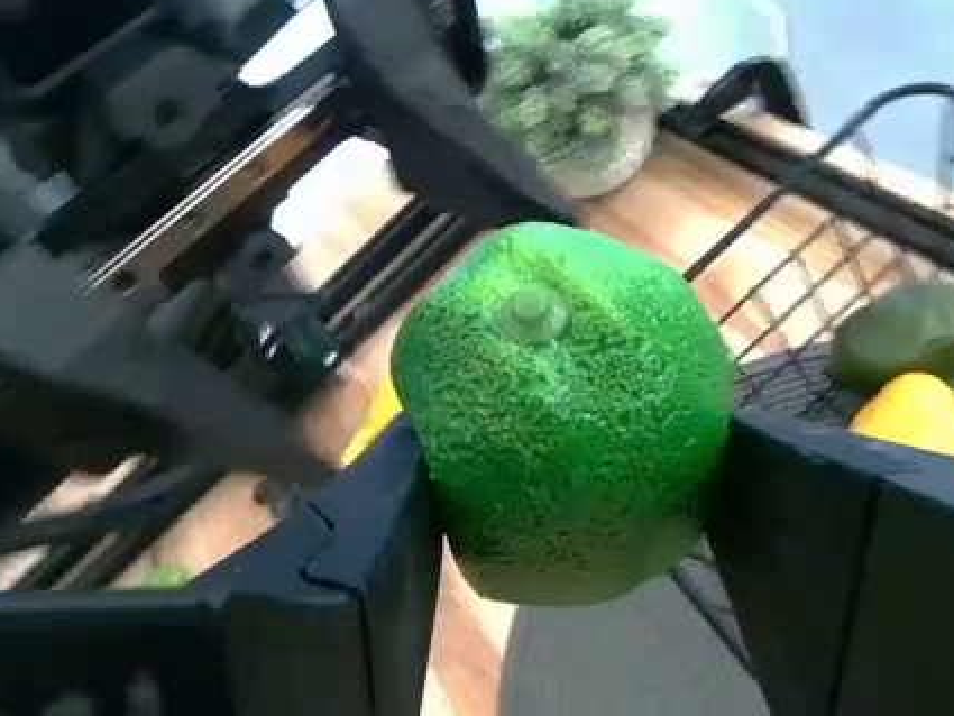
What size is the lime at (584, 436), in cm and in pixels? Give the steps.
Physical size ≈ 4.9 cm
Opposite edges: (512, 225), (636, 584)
Apparent size = √((636 − 512)² + (584 − 225)²) = 380 px
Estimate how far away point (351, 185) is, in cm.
74.7
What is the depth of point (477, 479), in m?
0.086
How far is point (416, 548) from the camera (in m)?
0.076
